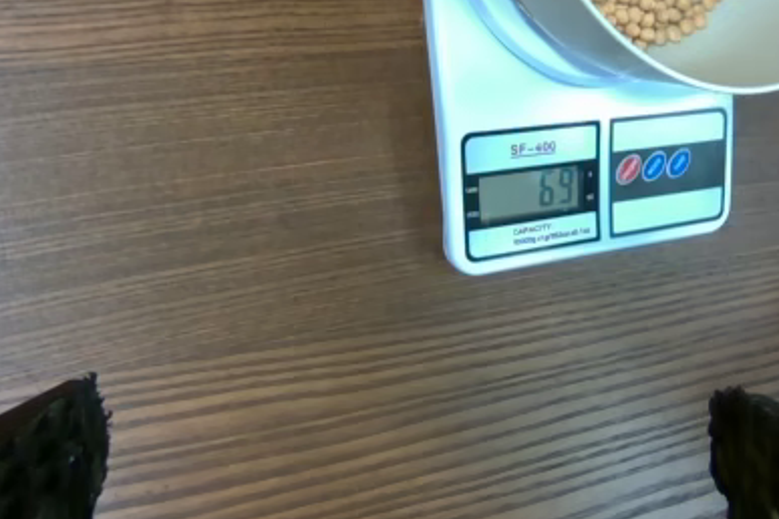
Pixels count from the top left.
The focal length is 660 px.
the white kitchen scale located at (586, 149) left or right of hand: Right
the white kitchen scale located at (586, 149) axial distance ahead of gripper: 19.7 centimeters
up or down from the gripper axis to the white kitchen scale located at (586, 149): Down
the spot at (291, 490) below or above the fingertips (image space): Below
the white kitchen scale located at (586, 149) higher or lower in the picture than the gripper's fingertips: Higher
